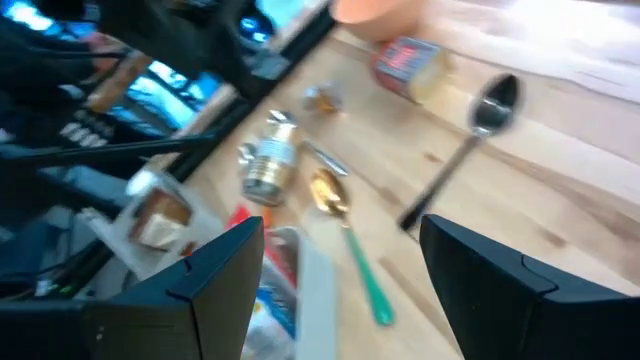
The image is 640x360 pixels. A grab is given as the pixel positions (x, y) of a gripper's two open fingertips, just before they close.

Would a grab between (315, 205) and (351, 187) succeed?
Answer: Yes

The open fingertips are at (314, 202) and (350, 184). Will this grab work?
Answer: Yes

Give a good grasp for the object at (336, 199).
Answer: [[312, 201], [352, 188]]

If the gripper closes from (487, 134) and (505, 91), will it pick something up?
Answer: No

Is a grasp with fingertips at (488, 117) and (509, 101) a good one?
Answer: No

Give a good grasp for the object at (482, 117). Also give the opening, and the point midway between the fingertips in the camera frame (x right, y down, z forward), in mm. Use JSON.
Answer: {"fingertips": [[469, 131], [528, 86]], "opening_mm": 77, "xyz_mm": [198, -75, 357]}

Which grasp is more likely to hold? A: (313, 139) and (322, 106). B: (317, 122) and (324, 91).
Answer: B

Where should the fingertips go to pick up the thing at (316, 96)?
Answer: [[302, 110], [346, 99]]

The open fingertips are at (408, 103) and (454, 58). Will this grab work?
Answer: Yes

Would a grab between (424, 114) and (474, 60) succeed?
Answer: No

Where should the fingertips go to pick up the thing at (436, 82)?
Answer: [[403, 104], [452, 54]]

